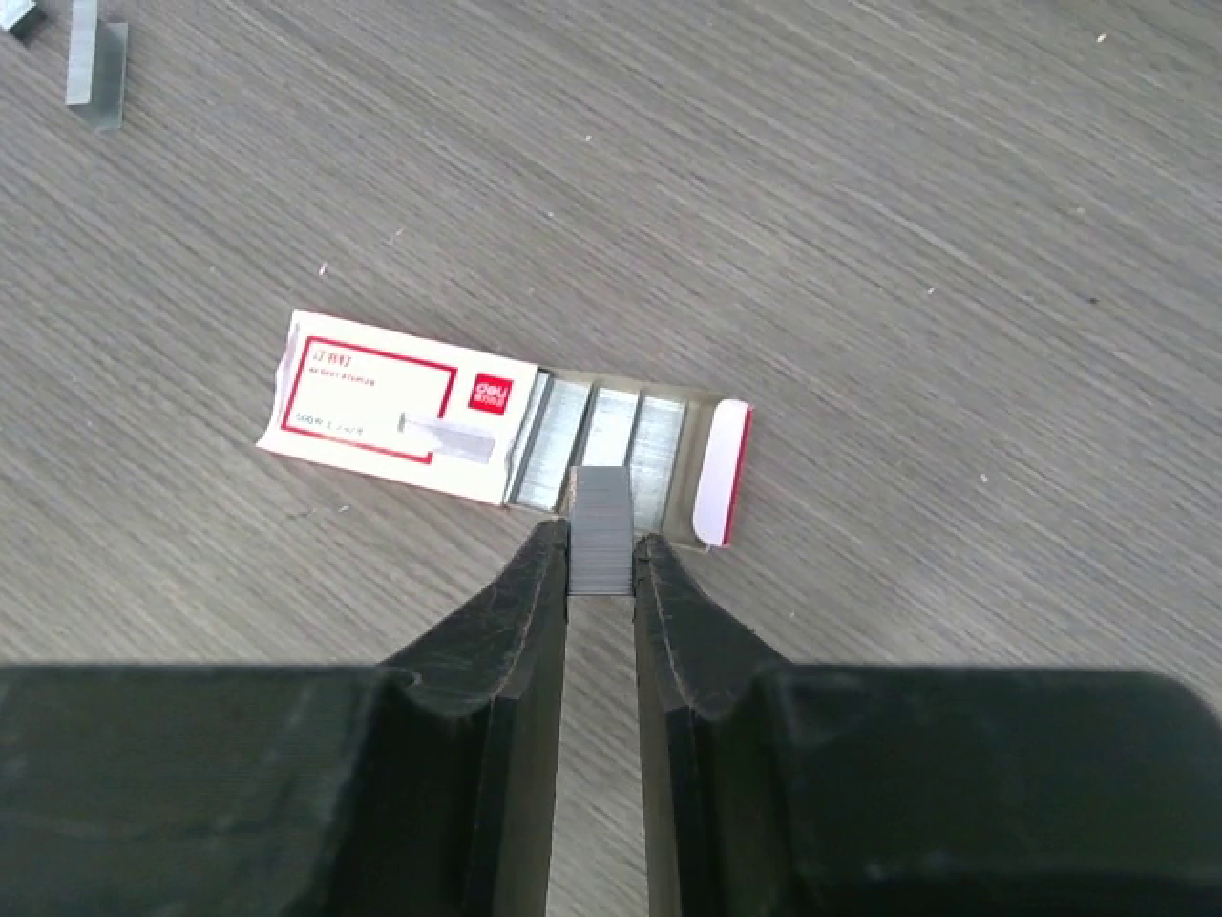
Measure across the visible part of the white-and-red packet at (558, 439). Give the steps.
True size ≈ 12.4 cm
Edge pixels: (275, 379), (739, 478)
Size in pixels = √((739 - 275)² + (478 - 379)²) = 474 px
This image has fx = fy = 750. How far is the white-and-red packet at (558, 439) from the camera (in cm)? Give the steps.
Depth = focal length · true size / size in pixels = 750 · 12.4 / 474 = 19.6 cm
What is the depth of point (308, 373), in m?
0.197
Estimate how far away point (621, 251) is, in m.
0.211
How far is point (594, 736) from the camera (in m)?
0.191
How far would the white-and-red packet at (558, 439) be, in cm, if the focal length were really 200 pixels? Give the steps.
Depth = focal length · true size / size in pixels = 200 · 12.4 / 474 = 5.2 cm
